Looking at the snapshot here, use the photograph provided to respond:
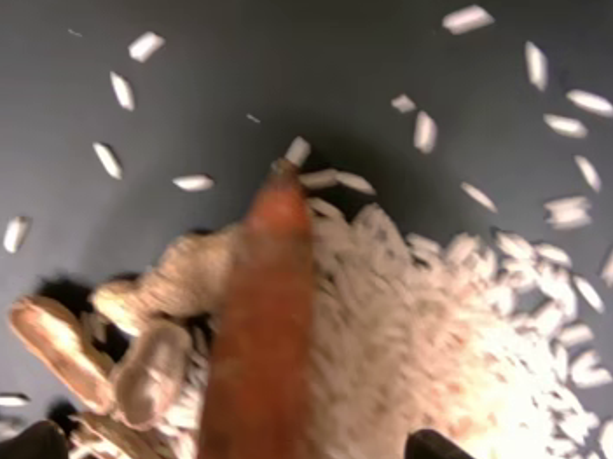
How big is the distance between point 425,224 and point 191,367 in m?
0.053

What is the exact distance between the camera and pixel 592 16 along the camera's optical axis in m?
0.099

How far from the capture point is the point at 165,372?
109mm

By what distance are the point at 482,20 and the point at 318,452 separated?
81mm

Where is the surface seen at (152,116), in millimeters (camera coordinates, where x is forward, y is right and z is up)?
(104, -29, 21)

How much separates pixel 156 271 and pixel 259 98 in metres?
0.039

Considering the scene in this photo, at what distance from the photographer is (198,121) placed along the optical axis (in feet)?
0.341

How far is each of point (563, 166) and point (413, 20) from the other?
0.121 ft

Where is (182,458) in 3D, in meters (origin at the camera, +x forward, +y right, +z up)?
(0.114, -0.026, -0.048)

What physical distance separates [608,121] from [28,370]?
4.78 inches

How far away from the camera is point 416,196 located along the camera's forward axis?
0.352 feet

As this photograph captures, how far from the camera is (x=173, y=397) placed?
0.111m

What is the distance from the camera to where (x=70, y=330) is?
0.108 meters

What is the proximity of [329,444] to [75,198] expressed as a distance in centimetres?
6.7

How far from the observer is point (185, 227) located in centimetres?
10.8

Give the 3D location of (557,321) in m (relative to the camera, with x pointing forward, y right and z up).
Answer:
(0.112, 0.047, -0.018)

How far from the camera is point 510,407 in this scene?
0.114m

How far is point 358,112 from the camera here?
104mm
